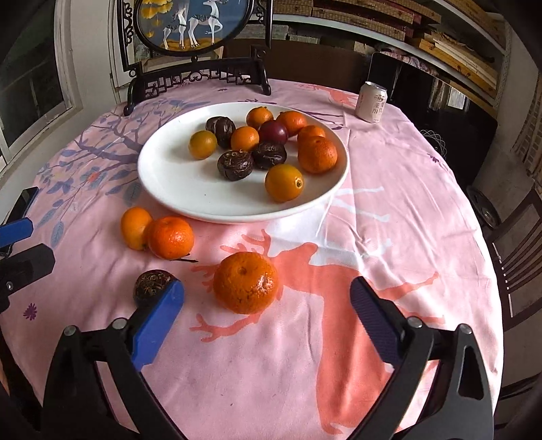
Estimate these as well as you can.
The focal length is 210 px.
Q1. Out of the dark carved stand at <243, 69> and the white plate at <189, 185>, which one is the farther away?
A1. The dark carved stand.

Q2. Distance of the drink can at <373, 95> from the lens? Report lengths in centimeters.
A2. 34.6 centimeters.

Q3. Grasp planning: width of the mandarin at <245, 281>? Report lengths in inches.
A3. 1.7 inches.

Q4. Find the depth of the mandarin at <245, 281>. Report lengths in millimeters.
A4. 127 millimeters.

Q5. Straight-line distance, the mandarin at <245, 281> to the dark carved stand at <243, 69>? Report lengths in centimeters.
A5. 55.5 centimeters.

